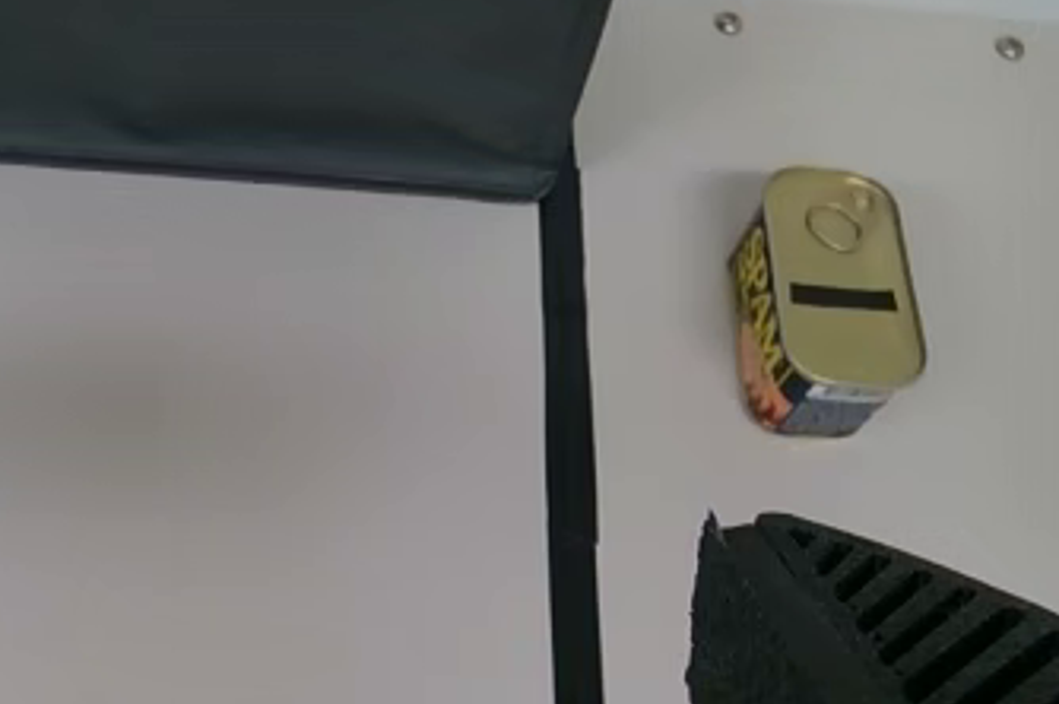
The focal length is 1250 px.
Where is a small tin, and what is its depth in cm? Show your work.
Position in the image: (832, 340)
Endpoints: (816, 170), (838, 435)
Apparent size = sqrt((838 - 816)^2 + (435 - 170)^2) = 266 px
Physical size ≈ 10.7 cm
Depth = focal length * physical size / apparent size = 1250 * 10.7 / 266 = 50.3 cm
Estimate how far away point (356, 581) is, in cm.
45.8
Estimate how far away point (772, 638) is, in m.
0.10
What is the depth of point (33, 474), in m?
0.47
